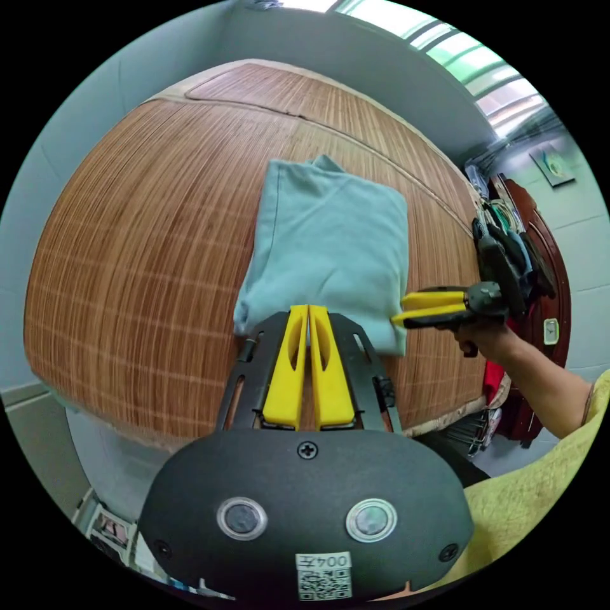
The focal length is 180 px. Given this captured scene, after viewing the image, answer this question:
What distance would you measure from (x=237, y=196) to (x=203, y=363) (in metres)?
0.266

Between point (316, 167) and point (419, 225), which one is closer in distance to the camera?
point (316, 167)

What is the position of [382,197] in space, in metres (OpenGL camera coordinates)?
(0.147, 0.219, -0.291)

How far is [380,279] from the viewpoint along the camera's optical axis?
0.264 meters

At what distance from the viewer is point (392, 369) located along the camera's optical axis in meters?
0.323

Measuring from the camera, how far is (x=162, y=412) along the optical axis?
0.586 feet

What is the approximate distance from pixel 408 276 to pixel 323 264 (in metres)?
0.252

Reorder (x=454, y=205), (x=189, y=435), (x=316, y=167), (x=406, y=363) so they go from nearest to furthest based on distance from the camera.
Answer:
(x=189, y=435) < (x=316, y=167) < (x=406, y=363) < (x=454, y=205)

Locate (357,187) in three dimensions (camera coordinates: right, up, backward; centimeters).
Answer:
(9.3, 22.6, -27.6)

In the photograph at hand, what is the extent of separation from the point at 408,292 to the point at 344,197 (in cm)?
24.6

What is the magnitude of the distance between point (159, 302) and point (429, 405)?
0.606 meters

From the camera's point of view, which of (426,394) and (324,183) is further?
(426,394)

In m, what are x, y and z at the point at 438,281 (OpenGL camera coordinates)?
(0.378, 0.082, -0.429)

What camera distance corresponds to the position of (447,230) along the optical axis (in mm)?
499

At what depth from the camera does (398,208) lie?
11.87 inches

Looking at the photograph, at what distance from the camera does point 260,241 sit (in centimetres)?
21.6

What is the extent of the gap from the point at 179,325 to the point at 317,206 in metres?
0.258

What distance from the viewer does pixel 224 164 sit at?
24.7 cm

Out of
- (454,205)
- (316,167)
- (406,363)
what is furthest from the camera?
(454,205)

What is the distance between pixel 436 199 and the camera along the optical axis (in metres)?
0.504

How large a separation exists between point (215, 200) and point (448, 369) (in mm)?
684

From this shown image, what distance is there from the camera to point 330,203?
9.84 inches

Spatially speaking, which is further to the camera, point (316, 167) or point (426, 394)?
point (426, 394)
